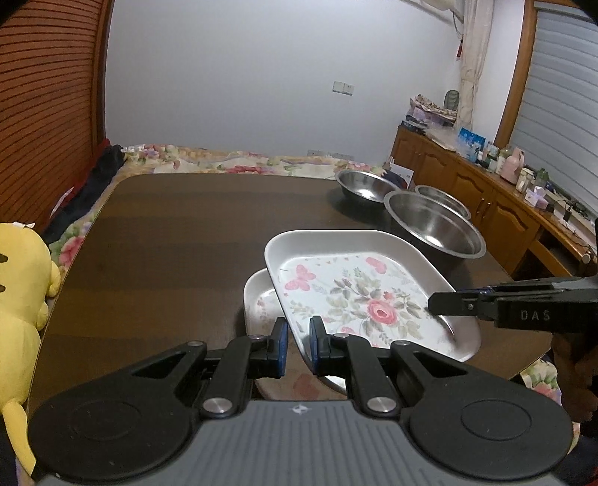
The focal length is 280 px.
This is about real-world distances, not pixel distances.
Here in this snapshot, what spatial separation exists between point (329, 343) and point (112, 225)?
1.141 feet

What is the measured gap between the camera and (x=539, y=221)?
1.007m

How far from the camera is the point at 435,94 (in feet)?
6.479

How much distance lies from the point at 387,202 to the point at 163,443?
0.388 meters

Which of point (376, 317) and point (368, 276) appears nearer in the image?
point (376, 317)

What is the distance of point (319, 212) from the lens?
1.435 ft

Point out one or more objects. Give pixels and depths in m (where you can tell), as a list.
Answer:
- white floral tray (358, 295): 0.206 m
- dark table (168, 232): 0.326 m
- floral cover (232, 164): 1.232 m
- cluttered sideboard (486, 175): 1.345 m
- yellow plush toy (18, 283)

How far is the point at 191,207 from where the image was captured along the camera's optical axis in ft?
1.251

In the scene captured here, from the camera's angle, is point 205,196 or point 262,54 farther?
point 262,54

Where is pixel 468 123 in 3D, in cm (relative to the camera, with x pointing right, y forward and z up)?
(133.7, 174.8, 109.1)

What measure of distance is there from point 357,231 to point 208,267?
0.162 m

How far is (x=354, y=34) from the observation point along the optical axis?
157.9 cm

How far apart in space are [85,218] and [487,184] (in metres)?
1.891

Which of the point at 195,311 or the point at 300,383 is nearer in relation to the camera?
the point at 300,383

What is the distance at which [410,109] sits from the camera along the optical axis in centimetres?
203.8

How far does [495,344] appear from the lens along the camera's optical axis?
10.90 inches

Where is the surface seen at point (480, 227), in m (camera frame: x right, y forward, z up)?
(1.065, 1.411, 0.190)

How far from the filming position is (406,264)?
24.3 cm
